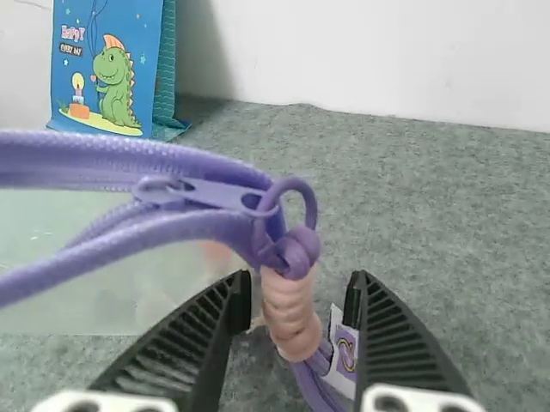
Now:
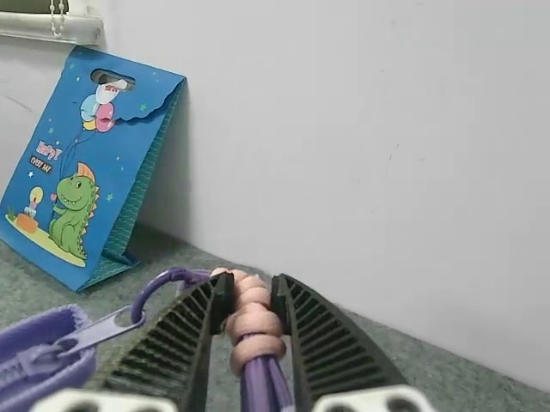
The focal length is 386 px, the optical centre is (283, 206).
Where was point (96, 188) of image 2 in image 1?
[128, 55]
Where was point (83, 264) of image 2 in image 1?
[140, 133]
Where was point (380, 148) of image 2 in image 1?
out of view
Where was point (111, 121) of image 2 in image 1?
out of view
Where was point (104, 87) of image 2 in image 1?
out of view
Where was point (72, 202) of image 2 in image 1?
[111, 77]
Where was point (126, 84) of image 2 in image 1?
out of view
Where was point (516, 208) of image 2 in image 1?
out of view
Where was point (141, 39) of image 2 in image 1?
out of view
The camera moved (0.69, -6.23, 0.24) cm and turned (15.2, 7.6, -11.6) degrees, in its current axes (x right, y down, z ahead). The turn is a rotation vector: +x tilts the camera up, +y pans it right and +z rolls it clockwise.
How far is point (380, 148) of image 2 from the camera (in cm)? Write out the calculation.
Match in image 1: out of view, so can't triangulate
Estimated depth ≈ 33.3 cm
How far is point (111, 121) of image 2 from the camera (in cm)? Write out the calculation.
Match in image 1: out of view, so can't triangulate
Estimated depth ≈ 40.8 cm
